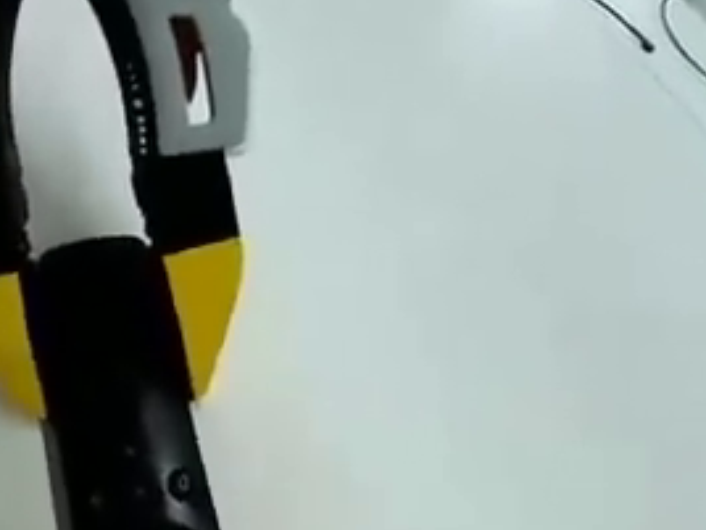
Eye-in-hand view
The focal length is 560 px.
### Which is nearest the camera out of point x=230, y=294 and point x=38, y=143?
point x=230, y=294

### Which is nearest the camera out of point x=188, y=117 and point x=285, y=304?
point x=188, y=117

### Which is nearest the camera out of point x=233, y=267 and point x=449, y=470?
point x=233, y=267

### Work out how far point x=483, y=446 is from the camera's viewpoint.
0.175 m

